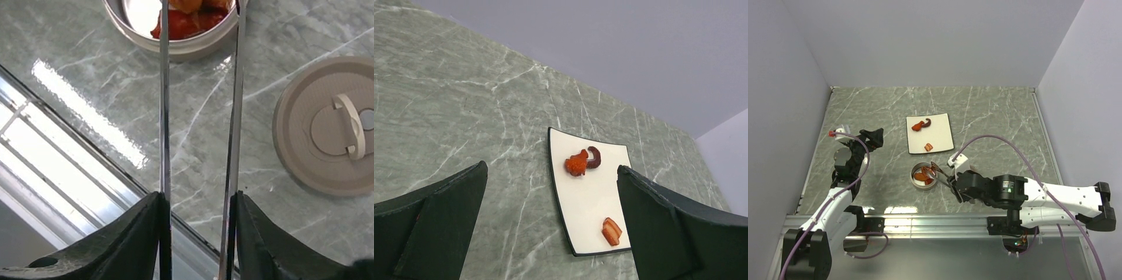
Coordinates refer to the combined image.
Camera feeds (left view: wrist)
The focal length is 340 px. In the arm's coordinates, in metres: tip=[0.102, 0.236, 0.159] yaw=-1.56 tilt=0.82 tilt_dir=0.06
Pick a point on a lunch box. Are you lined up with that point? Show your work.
Lunch box: at (112, 2)
Where the gripper would land, going straight down: (215, 171)
Gap right in the picture ≈ -0.079 m
Gap up in the picture ≈ 0.135 m
Picture right, in the arm's axes = (cos(yaw), sin(yaw)) = (cos(-1.56), sin(-1.56)) = (0.011, -1.000)
Picture up, in the arm's axes = (-sin(yaw), cos(yaw)) = (1.000, 0.011)
Move = gap right · picture right + gap up · picture up = -0.079 · (0.011, -1.000) + 0.135 · (1.000, 0.011) = (0.134, 0.080) m
Goal = tip + move = (0.102, 0.236) + (0.134, 0.080) = (0.236, 0.316) m
Distance to move = √(0.134² + 0.080²) = 0.156 m
Lined up (within 0.02 m)? 0.156 ≥ 0.02, so no
